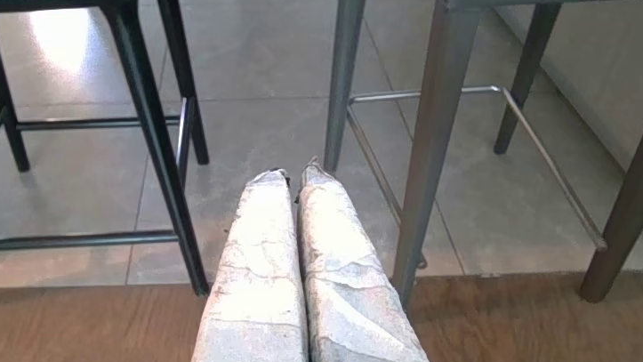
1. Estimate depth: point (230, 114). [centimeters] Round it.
Around 143 centimeters.
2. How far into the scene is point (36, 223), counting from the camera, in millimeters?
Around 1081 millimeters.
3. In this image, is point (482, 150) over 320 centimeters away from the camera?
Nope.
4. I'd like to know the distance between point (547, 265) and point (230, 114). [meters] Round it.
Around 0.78 meters.
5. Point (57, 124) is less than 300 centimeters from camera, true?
Yep.
